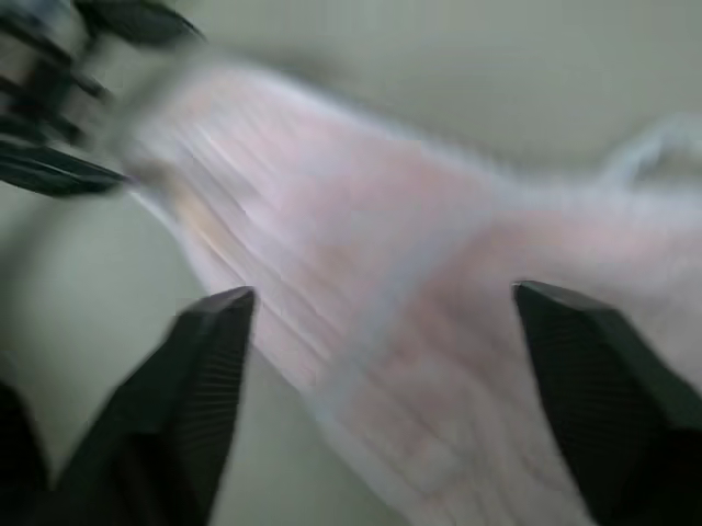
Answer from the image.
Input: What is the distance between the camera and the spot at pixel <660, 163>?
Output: 13.1 centimeters
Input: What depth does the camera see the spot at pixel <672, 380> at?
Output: 6.3 centimeters
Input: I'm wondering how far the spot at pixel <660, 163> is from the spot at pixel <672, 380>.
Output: 9.6 centimeters
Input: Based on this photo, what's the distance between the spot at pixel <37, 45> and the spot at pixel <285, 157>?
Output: 12.3 centimeters
